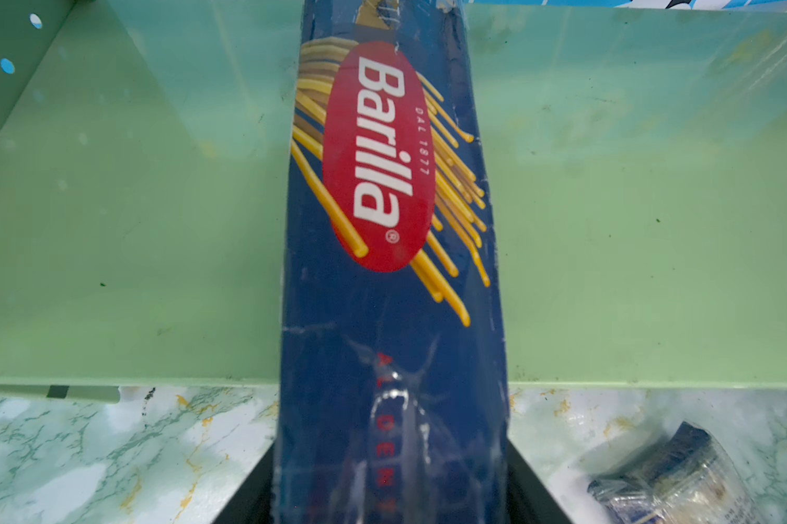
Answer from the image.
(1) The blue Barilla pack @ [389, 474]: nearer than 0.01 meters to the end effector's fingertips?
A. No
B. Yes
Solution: A
